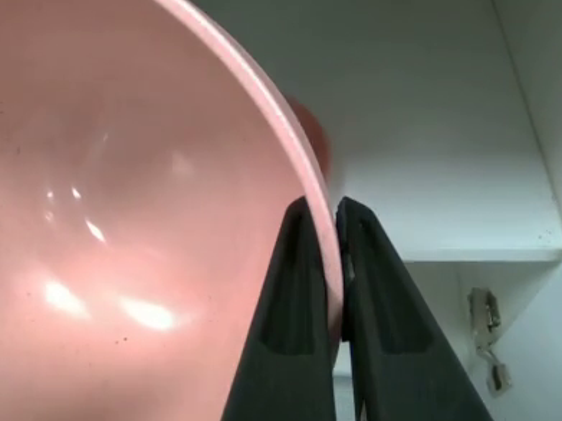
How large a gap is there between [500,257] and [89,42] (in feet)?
0.94

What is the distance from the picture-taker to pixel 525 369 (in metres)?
0.39

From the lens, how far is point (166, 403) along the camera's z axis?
0.15m

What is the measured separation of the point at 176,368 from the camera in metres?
0.16

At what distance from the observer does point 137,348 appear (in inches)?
6.45

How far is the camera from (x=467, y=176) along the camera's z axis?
13.65 inches

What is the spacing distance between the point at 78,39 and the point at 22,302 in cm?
9.1

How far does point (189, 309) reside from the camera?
0.535 ft

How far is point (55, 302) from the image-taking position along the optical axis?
0.17m

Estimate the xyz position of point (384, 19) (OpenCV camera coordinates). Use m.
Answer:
(0.101, -0.186, 0.458)

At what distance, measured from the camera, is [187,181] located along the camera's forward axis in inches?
6.05

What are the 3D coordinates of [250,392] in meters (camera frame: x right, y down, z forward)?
(-0.005, 0.028, 0.070)

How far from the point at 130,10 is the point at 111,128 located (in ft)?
0.15

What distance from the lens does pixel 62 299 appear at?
16.7 centimetres

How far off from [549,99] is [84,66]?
1.057 ft

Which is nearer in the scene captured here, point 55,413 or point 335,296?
point 335,296

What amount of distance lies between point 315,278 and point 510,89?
1.216ft

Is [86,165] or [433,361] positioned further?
[86,165]

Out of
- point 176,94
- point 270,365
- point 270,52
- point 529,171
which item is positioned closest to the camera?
point 270,365

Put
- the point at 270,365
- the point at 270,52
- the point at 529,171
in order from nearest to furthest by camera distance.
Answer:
the point at 270,365 < the point at 529,171 < the point at 270,52

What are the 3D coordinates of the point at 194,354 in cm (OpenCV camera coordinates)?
(-2.9, 4.9, 15.7)

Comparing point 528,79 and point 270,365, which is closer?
point 270,365
